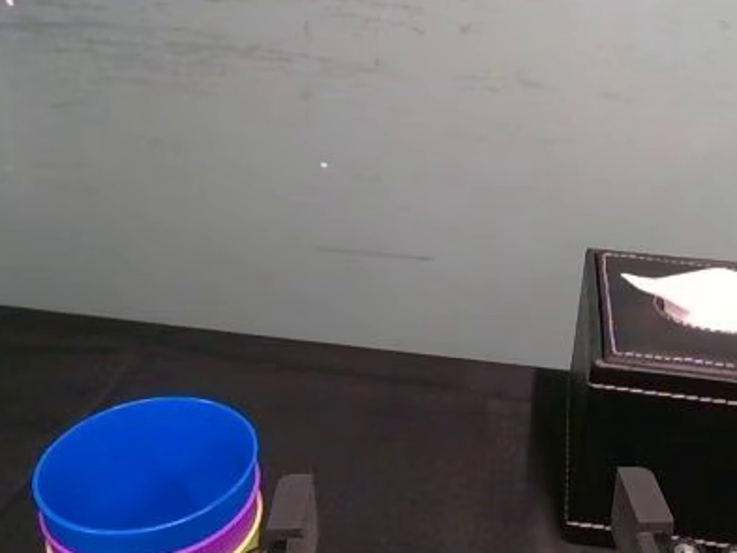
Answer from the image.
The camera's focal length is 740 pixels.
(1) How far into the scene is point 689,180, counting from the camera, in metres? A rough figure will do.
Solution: Approx. 0.65 metres
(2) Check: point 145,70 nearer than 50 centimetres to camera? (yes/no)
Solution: No
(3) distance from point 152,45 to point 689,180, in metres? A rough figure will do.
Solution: Approx. 0.52 metres
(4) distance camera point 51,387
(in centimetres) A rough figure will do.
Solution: Approx. 45 centimetres
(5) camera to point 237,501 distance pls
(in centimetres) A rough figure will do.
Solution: Approx. 22 centimetres
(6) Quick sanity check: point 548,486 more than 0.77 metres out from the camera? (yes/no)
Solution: No
